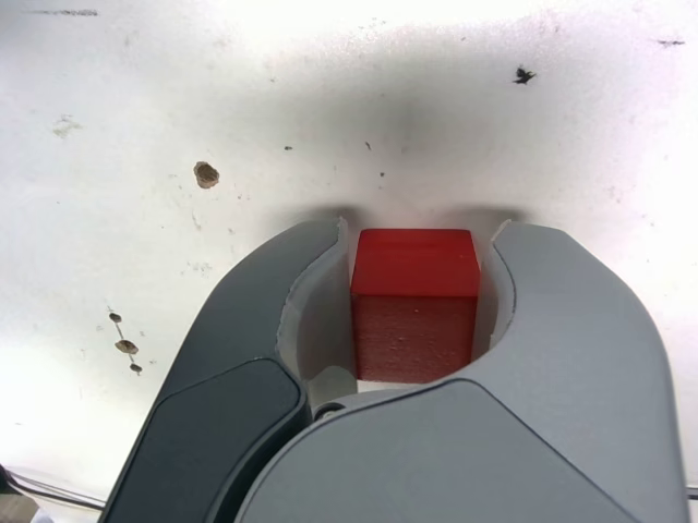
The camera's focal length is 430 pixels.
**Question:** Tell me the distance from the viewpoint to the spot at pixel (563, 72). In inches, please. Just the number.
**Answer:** 4.8

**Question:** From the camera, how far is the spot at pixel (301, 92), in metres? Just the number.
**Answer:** 0.135

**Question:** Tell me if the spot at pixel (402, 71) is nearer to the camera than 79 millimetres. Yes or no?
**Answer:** no

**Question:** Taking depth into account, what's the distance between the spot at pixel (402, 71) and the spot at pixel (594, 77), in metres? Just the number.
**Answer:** 0.055

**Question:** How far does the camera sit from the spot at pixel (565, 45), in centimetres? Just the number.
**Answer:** 11.8

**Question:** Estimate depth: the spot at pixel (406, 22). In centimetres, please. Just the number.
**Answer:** 12.0

